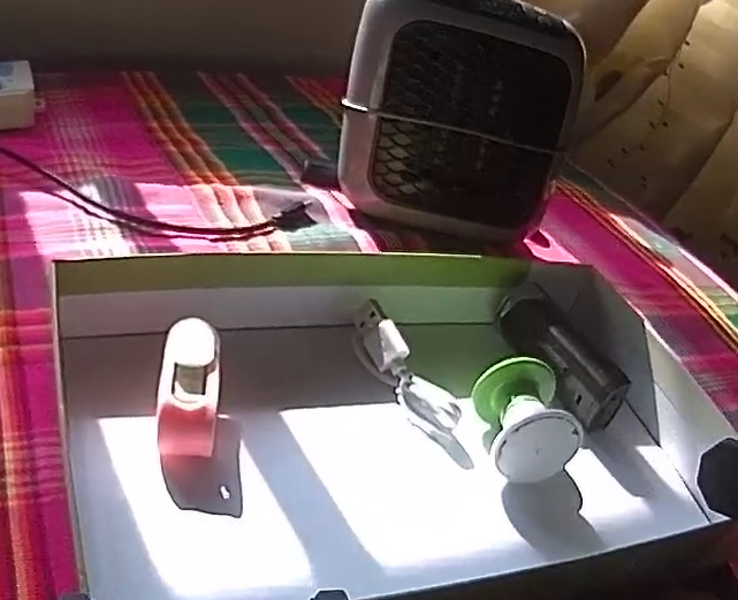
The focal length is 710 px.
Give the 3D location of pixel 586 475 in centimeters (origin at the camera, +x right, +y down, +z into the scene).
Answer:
(8.6, 6.3, 26.1)

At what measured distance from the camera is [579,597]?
0.635ft

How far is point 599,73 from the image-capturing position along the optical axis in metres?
0.689

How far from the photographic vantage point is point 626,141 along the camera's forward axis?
0.816 meters

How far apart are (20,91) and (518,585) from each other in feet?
1.301

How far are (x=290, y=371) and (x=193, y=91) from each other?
33.0 centimetres

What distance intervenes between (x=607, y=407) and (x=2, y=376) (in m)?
0.232

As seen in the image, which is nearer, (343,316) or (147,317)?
(147,317)

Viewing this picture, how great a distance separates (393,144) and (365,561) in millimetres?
220

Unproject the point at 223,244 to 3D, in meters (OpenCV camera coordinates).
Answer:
(-0.068, -0.027, 0.332)

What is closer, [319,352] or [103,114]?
[319,352]

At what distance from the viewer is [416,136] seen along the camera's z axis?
355 mm

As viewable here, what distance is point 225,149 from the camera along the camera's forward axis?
1.420ft

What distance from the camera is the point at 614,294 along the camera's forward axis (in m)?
0.318

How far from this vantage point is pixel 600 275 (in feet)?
1.071

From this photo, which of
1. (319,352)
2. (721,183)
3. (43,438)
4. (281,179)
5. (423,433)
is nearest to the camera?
(43,438)

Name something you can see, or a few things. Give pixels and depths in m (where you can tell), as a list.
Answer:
- short white cable (403,369)
- grey fan heater (455,121): 0.353 m
- black cylinder (564,357): 0.283 m
- shallow white tray (271,271): 0.267 m

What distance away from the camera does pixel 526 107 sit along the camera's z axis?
0.352m
